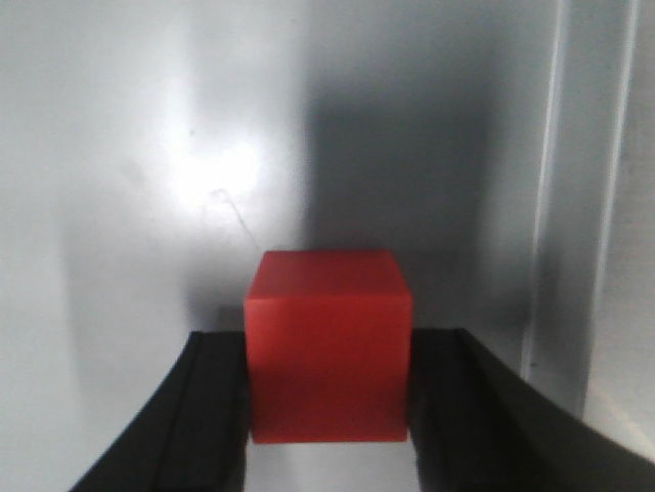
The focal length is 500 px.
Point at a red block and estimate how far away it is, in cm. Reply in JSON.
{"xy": [329, 313], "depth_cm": 10.7}
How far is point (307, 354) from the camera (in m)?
0.108
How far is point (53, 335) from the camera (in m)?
0.149
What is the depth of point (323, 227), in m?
0.139
